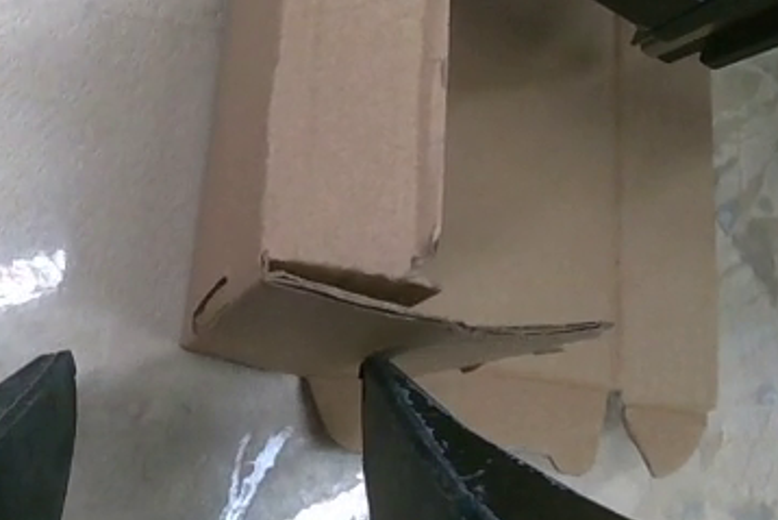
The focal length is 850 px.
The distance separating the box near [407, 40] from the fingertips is 6.7cm.
